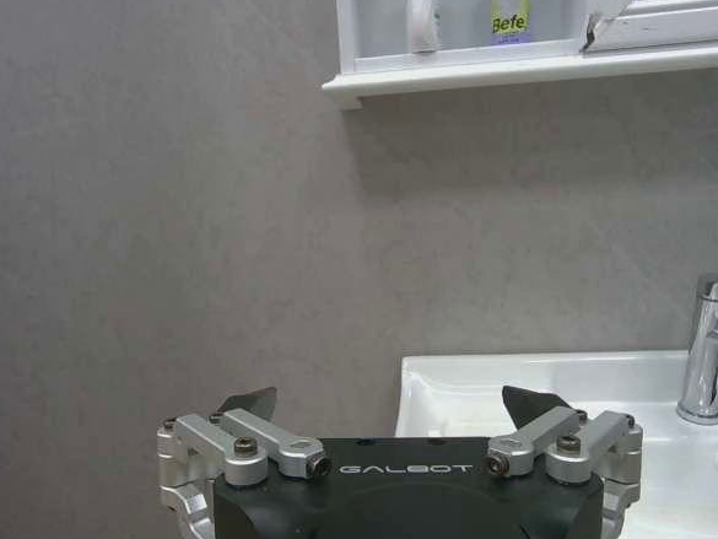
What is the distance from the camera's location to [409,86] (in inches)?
22.27

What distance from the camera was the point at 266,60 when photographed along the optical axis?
69.2 centimetres

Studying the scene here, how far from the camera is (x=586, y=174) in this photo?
2.164 ft

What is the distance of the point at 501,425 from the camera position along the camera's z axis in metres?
0.651

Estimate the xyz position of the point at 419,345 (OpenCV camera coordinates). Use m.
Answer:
(0.092, 0.117, 0.733)

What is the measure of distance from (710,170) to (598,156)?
0.147 m

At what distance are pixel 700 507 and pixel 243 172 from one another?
750 mm

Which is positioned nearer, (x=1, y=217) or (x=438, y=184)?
(x=438, y=184)

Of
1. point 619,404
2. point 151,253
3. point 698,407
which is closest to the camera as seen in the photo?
point 698,407

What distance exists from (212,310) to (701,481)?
2.332ft

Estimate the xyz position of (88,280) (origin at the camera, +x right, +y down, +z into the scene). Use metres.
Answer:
(-0.441, 0.018, 0.788)

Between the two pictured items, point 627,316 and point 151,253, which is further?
point 151,253

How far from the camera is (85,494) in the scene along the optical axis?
2.844 feet

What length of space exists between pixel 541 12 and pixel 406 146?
241 mm

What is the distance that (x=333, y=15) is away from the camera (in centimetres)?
67.1

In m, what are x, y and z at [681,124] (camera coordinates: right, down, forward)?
(0.428, -0.192, 0.633)

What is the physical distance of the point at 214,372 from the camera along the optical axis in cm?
78.9

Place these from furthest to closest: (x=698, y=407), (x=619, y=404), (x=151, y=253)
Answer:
(x=151, y=253)
(x=619, y=404)
(x=698, y=407)

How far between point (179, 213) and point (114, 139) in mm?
147

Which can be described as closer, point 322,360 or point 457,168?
point 457,168

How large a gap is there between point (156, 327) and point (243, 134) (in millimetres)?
343

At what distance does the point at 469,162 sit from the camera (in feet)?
2.221

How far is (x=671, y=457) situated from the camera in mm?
580
